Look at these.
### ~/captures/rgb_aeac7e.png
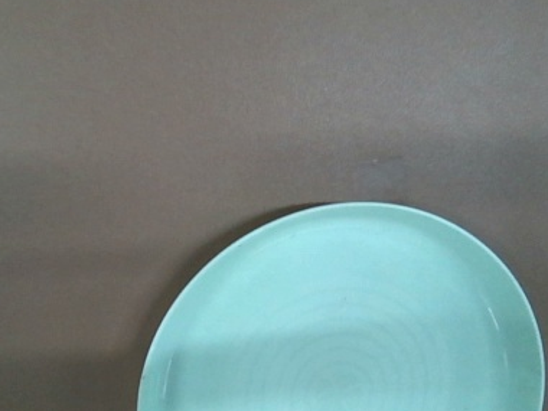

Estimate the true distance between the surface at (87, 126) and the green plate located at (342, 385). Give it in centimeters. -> about 16.2 centimetres
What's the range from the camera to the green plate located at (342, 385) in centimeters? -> about 25.7 centimetres
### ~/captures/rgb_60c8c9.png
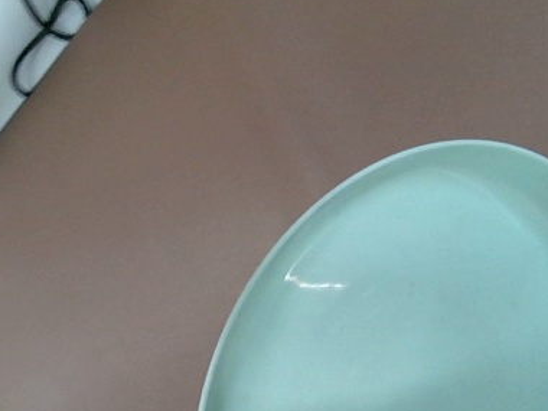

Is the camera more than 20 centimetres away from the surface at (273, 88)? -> yes
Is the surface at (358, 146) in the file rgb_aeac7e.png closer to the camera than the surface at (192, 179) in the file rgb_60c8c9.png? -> yes
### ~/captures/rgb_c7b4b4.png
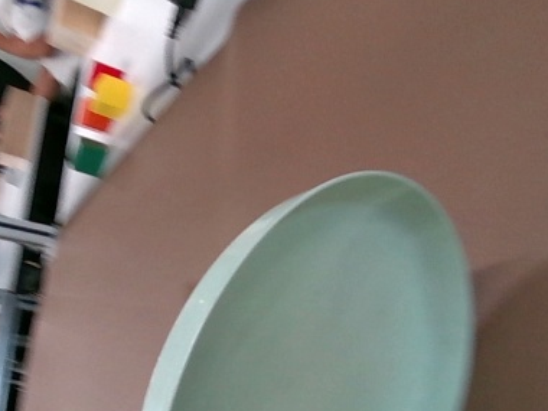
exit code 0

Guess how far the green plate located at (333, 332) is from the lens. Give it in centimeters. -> about 20.3 centimetres
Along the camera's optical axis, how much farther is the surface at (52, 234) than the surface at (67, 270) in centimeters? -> about 16.2 centimetres
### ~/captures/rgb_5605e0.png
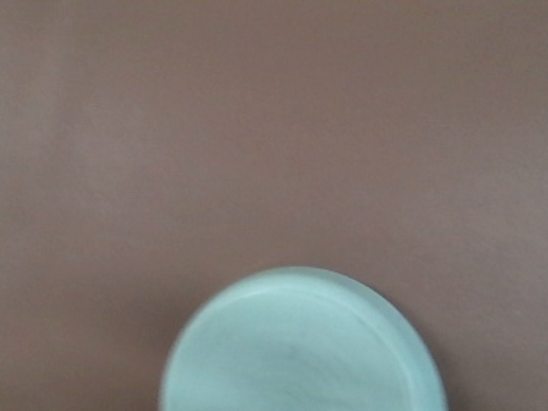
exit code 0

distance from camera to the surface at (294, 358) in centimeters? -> about 33.8 centimetres
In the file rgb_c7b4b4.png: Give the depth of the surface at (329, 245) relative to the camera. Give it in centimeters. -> about 19.4 centimetres
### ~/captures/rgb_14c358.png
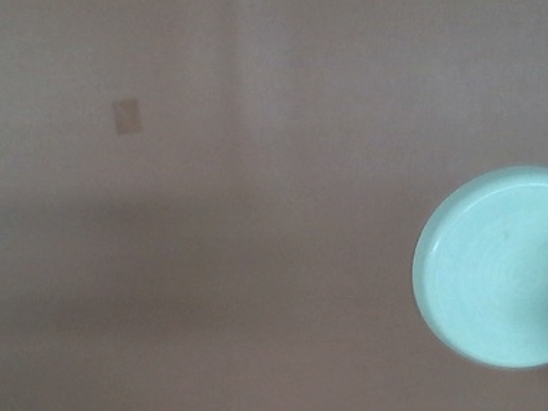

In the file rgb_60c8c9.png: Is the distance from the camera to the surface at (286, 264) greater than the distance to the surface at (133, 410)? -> no
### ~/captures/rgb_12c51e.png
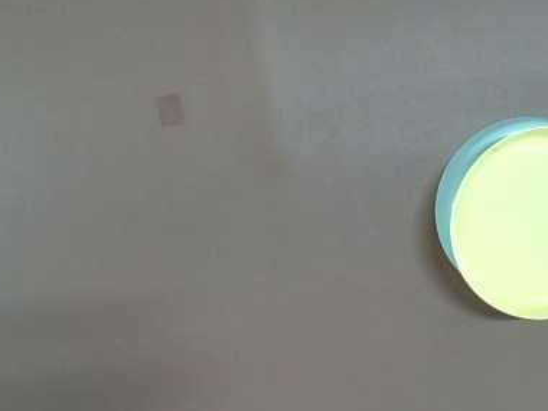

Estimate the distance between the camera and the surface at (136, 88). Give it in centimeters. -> about 55.2 centimetres
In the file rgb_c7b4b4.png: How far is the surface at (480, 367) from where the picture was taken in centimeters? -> about 25.8 centimetres
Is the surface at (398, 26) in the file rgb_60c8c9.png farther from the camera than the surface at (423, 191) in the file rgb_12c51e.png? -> no
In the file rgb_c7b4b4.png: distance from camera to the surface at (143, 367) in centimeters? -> about 57.6 centimetres
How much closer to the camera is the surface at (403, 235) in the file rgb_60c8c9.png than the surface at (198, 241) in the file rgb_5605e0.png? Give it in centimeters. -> 21.2 centimetres
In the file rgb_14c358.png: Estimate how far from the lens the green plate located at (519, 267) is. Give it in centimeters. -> about 49.2 centimetres
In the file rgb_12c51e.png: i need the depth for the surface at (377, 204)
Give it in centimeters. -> about 57.4 centimetres
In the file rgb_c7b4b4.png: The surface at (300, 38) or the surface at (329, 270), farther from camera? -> the surface at (300, 38)
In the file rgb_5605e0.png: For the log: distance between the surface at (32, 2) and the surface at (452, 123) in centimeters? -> about 33.9 centimetres
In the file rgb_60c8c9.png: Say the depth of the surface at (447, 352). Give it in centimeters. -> about 18.0 centimetres
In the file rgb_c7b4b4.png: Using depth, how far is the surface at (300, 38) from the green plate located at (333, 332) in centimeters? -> about 32.8 centimetres
